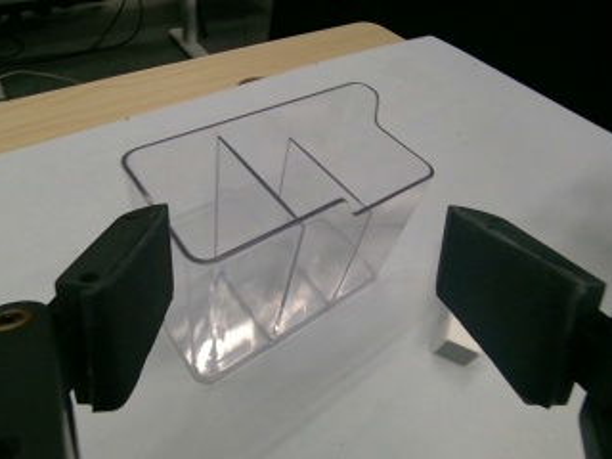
The 3D distance between the spot at pixel (429, 368) and the white tube at (454, 343) comes to 2cm.
The distance from the camera to the white tube at (454, 343) is 22cm.
Seen from the camera, the spot at pixel (301, 132) lies at a depth of 21cm.
The image puts the spot at pixel (308, 50) at a depth of 49cm.
The straight-line distance between the spot at pixel (301, 132) and the spot at pixel (480, 423) is 17cm.
Between the spot at pixel (153, 423) and the spot at pixel (480, 423), the greater distance from the camera belongs to the spot at pixel (480, 423).
In this image, the depth of the spot at pixel (301, 157) is roughly 20cm.
